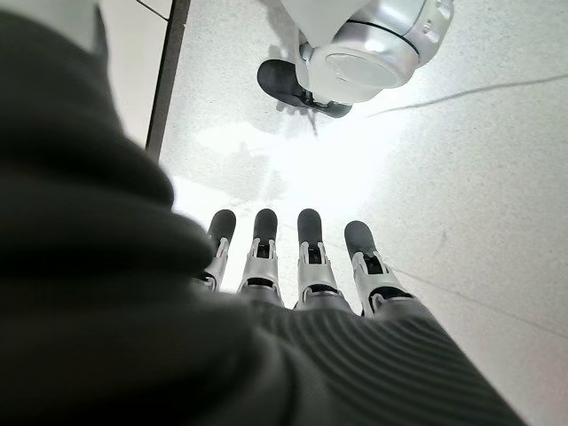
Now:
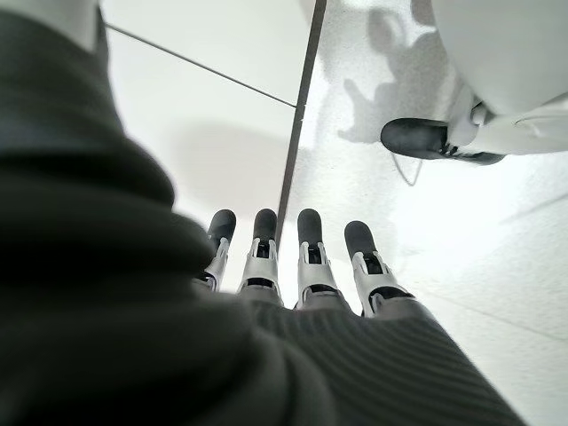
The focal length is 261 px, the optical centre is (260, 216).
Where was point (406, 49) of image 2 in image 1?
out of view
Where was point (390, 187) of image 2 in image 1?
[263, 129]
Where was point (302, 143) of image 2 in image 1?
[180, 69]
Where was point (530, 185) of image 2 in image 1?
[365, 137]
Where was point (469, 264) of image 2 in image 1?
[317, 201]
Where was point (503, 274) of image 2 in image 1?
[340, 210]
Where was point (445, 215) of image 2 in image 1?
[304, 158]
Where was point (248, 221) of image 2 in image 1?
hidden
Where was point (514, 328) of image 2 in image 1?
[343, 251]
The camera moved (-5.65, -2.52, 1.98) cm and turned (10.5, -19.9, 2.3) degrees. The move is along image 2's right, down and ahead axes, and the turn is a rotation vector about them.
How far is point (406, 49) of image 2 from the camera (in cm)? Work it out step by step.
Match in image 1: out of view, so can't triangulate
Estimated depth ≈ 40.2 cm
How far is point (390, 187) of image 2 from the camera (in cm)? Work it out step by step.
Match in image 1: (263, 129)
Lens distortion: small
Without the rotation = (263, 129) rotated by (-10.5, 19.9, -2.3) degrees = (353, 174)
Parallax in x = 353 - 390 = -37 px
Pixels from centre = 353 - 260 = 93 px
Depth = (focal length · move right - pixels from centre · move ahead) / parallax = (261 · (-5.65) - 93 · 1.98) / (-37) = (-1474.65 - 184.14) / (-37) = -1658.79 / (-37) = 44.8 cm
